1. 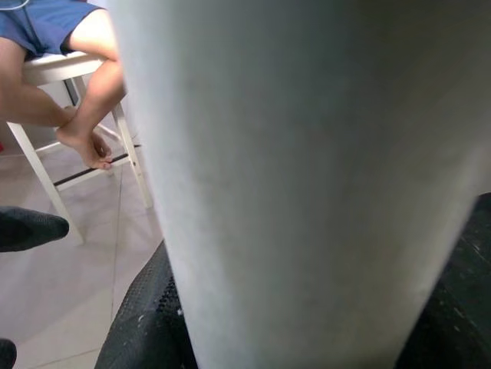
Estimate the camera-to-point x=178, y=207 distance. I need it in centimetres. 6.1 cm
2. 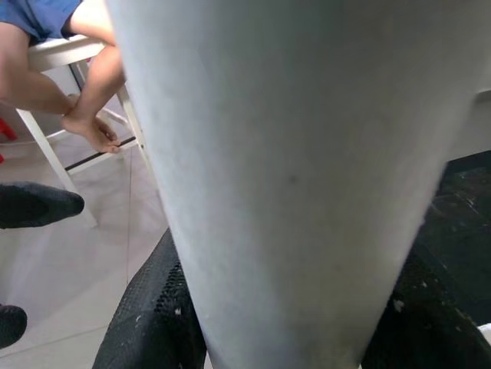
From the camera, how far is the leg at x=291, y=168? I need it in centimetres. 4.5 cm
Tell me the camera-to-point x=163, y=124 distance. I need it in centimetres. 4.7 cm
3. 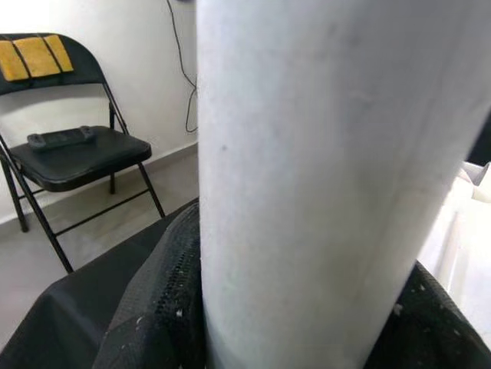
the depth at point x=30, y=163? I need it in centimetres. 93.4 cm
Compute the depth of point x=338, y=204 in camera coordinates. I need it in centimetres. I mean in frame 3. 5.4 cm
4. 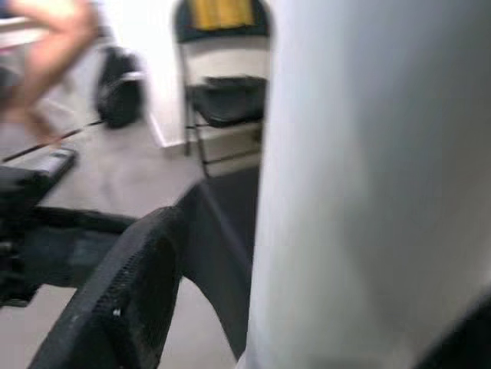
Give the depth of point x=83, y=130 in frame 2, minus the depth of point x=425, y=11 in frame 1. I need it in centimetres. 90.2 cm
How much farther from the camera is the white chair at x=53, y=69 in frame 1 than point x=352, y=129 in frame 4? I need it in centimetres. 75.6 cm
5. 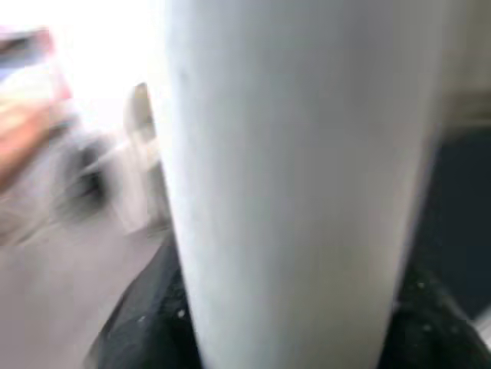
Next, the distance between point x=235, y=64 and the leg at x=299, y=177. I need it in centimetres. 2.2 cm
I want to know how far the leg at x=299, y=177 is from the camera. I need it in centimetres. 5.5 cm
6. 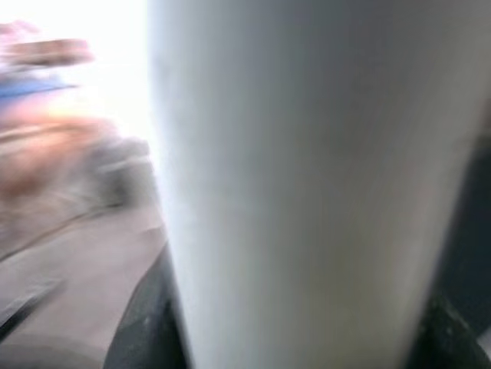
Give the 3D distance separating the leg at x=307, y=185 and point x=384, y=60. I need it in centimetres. 2.3 cm
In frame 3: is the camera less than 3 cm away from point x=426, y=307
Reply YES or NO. NO
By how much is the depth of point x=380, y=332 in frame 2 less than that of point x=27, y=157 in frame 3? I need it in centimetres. 90.4 cm
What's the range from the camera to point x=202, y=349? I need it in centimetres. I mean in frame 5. 6.1 cm
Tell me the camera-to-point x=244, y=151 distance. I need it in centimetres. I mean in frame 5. 5.4 cm
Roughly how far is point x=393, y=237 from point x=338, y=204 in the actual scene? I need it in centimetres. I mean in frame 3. 1.4 cm
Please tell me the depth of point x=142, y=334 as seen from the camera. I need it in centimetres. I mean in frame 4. 6.7 cm
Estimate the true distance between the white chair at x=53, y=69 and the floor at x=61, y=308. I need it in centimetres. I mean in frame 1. 66.2 cm
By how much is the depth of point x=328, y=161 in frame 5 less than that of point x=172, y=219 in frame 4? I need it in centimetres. 3.4 cm
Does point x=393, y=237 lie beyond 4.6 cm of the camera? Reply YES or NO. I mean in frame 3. YES
